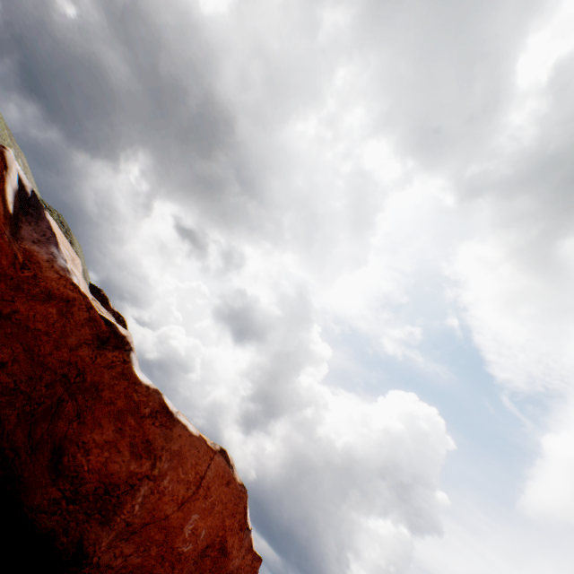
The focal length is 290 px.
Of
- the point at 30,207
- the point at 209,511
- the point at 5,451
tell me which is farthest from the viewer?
the point at 209,511

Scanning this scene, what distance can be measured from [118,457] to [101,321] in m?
6.43

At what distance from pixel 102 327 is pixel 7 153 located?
9402 millimetres

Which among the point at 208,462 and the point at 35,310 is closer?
the point at 35,310

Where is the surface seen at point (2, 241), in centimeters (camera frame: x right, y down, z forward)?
(-1278, -203, 1288)

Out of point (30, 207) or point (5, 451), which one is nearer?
point (5, 451)

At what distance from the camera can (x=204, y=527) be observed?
54.0ft

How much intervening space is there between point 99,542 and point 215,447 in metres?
6.22

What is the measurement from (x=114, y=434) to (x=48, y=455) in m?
3.01

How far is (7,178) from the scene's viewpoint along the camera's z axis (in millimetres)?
13461

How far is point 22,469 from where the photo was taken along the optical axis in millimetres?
13094

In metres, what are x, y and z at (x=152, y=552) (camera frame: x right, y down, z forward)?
(-7.03, 13.81, 14.95)

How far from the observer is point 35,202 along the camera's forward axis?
14.9 meters

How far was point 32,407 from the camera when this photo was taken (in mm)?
13508

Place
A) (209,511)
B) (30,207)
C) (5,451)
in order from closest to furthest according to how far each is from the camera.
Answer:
(5,451), (30,207), (209,511)

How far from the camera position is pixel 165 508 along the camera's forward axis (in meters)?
14.7

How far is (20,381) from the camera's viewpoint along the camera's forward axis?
13.5m

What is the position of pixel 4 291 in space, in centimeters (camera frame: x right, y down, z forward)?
(-1272, 22, 1294)

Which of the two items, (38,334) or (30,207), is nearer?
(38,334)

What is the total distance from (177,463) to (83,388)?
232 inches

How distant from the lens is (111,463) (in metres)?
13.2

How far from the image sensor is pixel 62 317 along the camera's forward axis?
13.7 m

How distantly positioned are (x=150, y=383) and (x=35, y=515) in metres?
7.24
